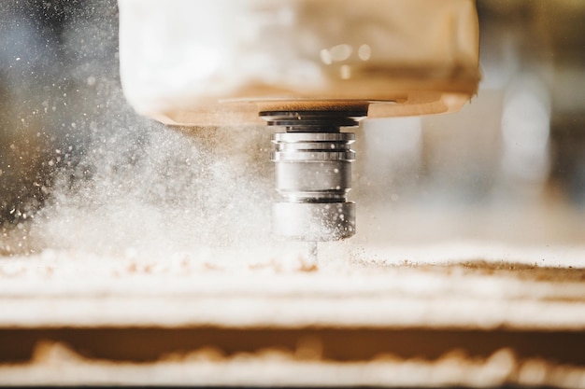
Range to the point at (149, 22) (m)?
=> 0.584 m
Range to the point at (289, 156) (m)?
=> 0.657 m
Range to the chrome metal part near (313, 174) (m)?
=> 0.651 m
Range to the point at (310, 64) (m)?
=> 0.557 m
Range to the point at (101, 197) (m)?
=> 0.800 m
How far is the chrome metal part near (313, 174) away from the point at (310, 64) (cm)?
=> 10.9 cm
